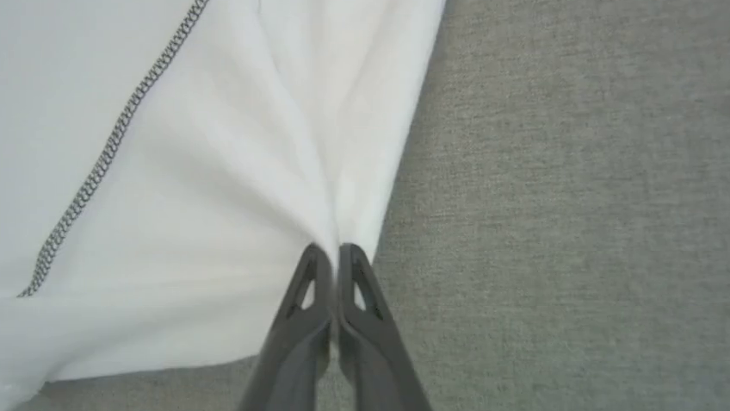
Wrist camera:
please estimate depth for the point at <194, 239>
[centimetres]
14.6cm.

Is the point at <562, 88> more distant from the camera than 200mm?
No.

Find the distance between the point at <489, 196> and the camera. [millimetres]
126mm.

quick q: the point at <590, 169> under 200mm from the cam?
Yes.

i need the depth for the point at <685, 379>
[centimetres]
10.7cm.

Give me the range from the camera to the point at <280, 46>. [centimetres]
15.4cm.

